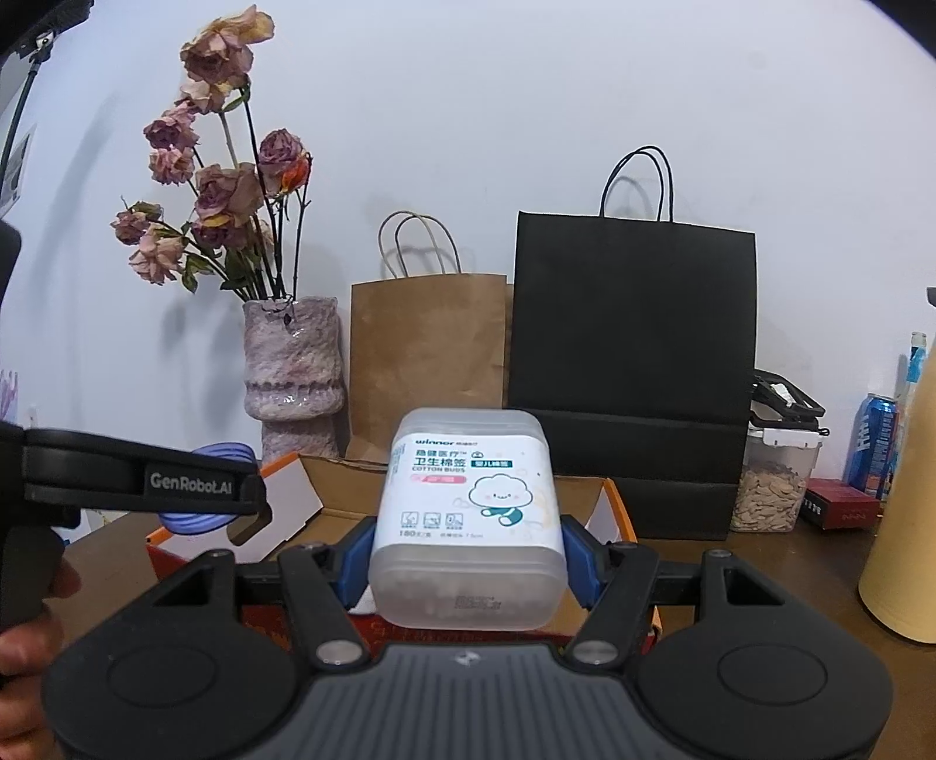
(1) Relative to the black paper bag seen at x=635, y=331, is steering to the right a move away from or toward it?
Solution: toward
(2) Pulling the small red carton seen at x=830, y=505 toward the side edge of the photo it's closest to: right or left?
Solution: right
